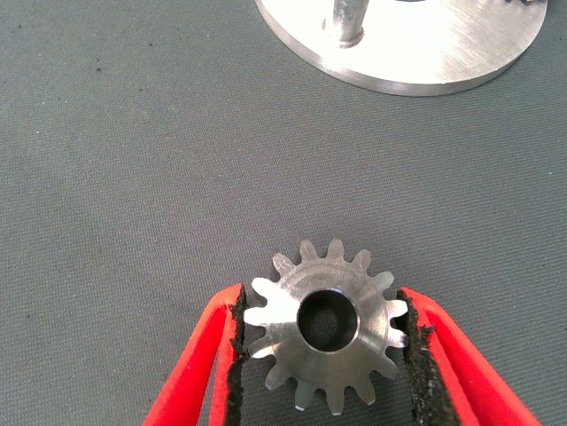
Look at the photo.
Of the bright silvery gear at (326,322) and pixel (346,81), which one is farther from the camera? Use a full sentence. Between pixel (346,81) and the bright silvery gear at (326,322), the object deeper in the scene is pixel (346,81).
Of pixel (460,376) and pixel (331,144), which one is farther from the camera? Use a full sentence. Between pixel (331,144) and pixel (460,376), the object deeper in the scene is pixel (331,144).
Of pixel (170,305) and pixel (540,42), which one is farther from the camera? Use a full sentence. Between pixel (540,42) and pixel (170,305), the object deeper in the scene is pixel (540,42).
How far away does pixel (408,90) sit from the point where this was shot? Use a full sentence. The image puts pixel (408,90) at a depth of 0.136 m.
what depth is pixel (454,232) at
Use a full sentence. The z-distance from the camera to pixel (454,232) is 0.121 m.
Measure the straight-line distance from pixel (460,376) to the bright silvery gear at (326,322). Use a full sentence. The distance from pixel (460,376) to the bright silvery gear at (326,322) is 0.035 m.
